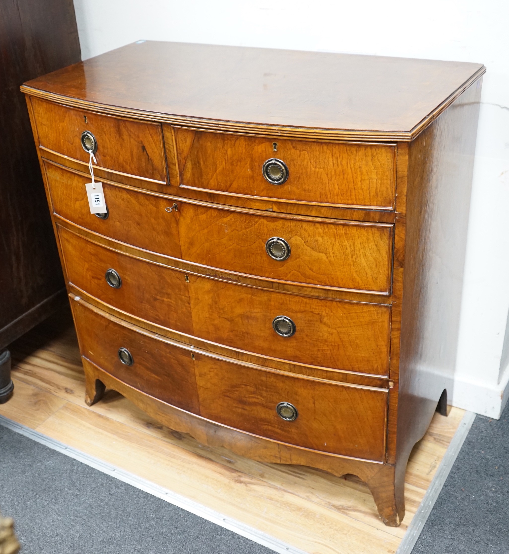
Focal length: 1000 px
Please report the distance between the lens and the chest of drawers at [267, 243].
Options: 4.24 metres | 1.15 metres | 2.21 metres
=> 2.21 metres
Taking depth into account, what's the distance between the white string tie at [92, 168] and the chest of drawers at [267, 243]?
Options: 0.49 metres | 0.27 metres
=> 0.49 metres
Which is nearest the camera out of the white string tie and the spot at pixel [380, 176]?
Options: the white string tie | the spot at pixel [380, 176]
=> the spot at pixel [380, 176]
Kindly provide the distance between the spot at pixel [73, 186] and the long drawer at [237, 238].
Options: 0.24 metres | 0.50 metres
=> 0.50 metres
Find the distance between the spot at pixel [251, 85] and the camera.
Options: 1.34 metres | 4.04 metres | 2.33 metres | 7.01 metres
=> 2.33 metres
